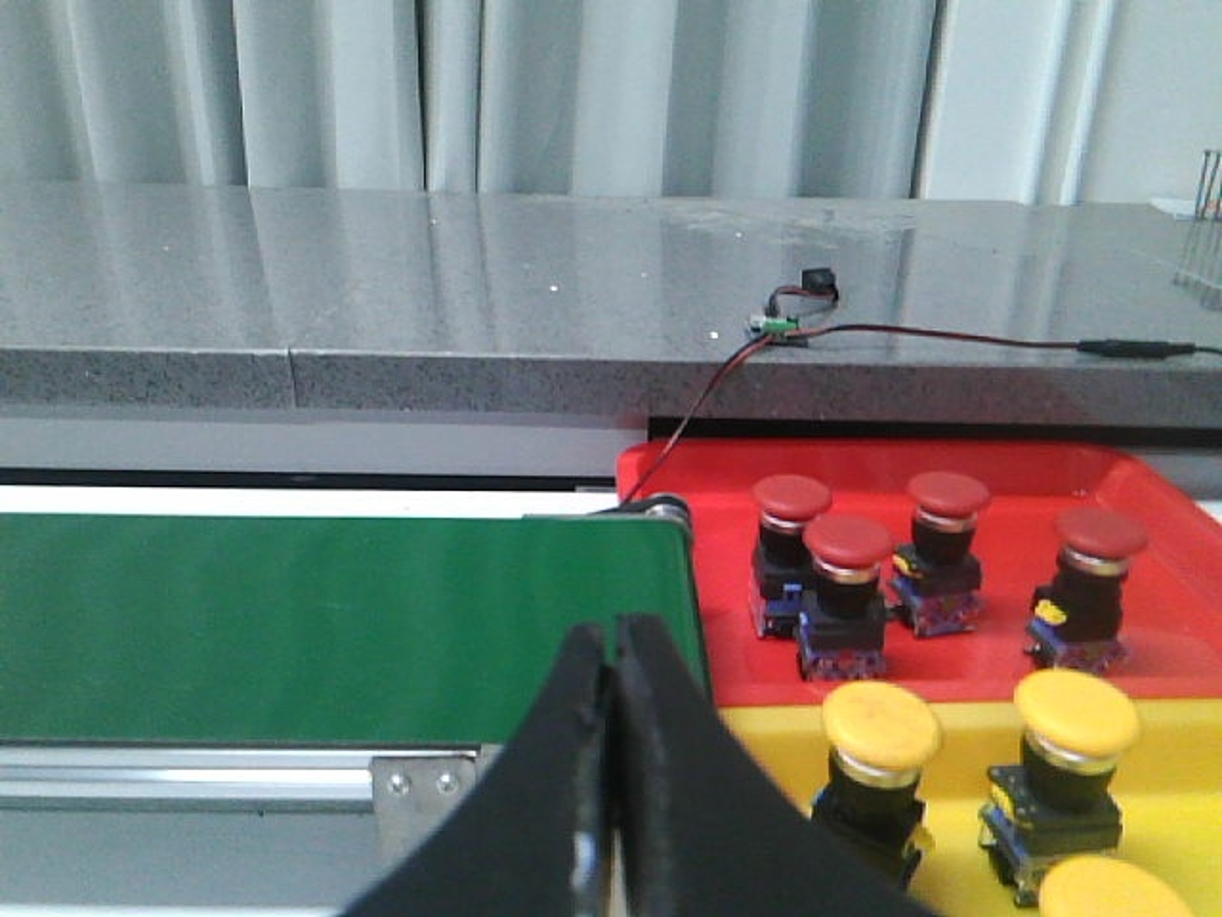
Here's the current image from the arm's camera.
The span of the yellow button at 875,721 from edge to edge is 36 mm.
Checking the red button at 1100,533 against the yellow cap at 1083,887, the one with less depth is the yellow cap.
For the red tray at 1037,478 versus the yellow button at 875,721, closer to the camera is the yellow button.
